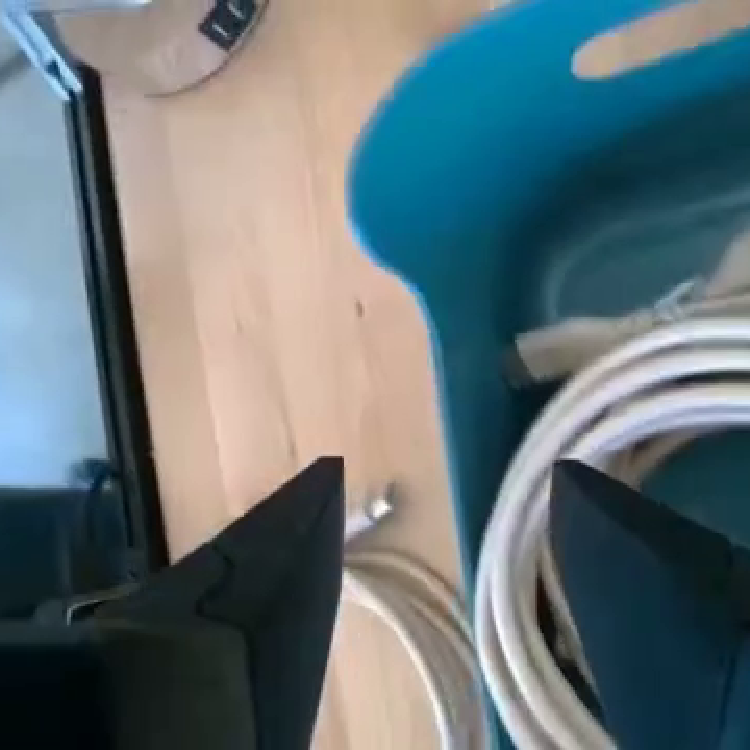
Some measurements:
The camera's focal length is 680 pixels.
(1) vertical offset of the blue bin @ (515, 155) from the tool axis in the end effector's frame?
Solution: 4.6 centimeters up
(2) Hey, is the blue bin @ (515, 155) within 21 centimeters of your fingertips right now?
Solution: Yes
